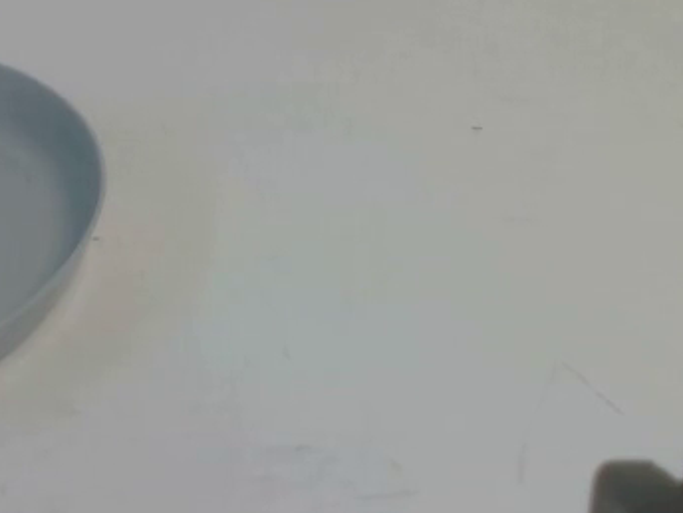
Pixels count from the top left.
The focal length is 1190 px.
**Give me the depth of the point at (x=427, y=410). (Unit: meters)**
0.324

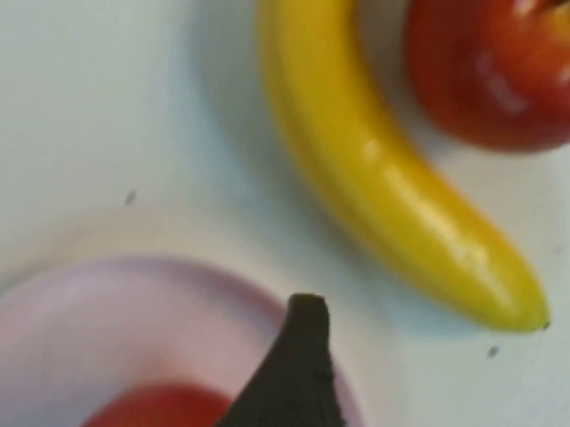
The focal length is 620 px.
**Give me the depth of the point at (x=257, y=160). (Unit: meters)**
0.248

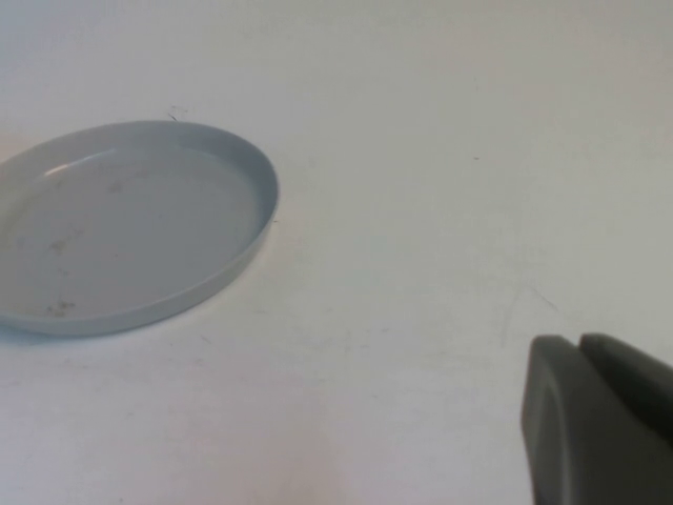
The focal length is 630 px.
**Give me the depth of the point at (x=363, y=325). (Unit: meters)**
0.314

